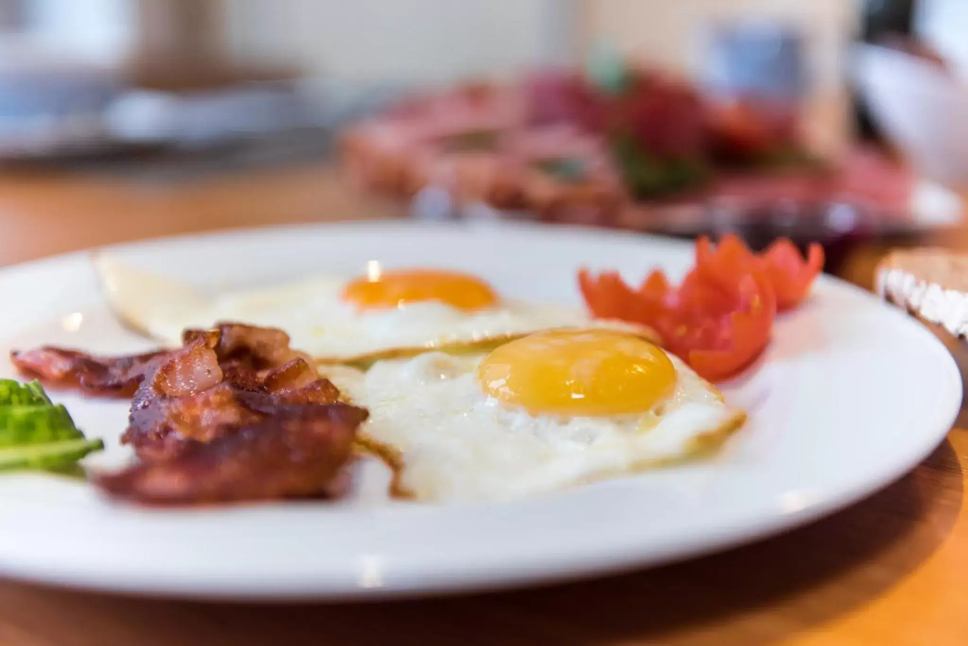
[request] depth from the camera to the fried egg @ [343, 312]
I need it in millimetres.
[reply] 391 millimetres
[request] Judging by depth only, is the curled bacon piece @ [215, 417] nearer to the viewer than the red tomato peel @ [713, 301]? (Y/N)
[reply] Y
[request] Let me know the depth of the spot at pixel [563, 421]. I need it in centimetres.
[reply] 30.9 centimetres
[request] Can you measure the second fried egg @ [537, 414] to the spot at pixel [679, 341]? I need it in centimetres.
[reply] 6.6 centimetres
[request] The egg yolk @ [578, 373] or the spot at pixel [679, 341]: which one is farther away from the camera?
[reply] the spot at pixel [679, 341]
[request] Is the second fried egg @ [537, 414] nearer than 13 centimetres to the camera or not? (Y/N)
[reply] N
